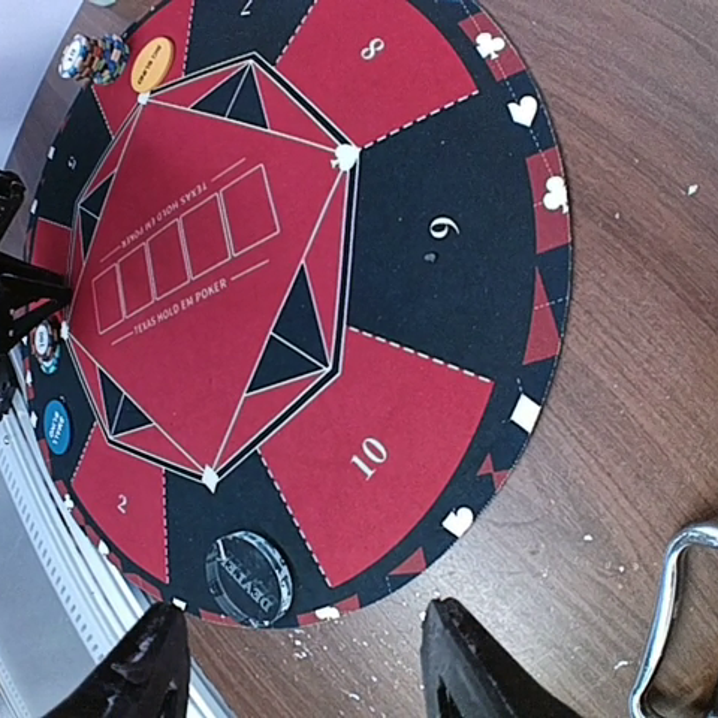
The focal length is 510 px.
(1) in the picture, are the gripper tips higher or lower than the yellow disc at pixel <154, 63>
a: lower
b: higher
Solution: a
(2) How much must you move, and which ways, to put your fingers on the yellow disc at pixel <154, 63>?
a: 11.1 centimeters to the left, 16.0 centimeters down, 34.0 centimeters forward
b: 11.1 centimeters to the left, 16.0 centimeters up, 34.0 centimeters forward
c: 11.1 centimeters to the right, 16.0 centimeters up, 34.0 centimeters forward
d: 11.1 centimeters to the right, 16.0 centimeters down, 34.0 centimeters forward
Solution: b
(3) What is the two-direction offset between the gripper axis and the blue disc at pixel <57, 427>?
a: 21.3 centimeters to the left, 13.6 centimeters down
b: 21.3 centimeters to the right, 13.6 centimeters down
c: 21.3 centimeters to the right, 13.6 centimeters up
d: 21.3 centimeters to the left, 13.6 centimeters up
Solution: a
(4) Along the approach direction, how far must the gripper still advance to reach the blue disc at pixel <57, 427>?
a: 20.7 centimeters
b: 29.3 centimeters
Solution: b
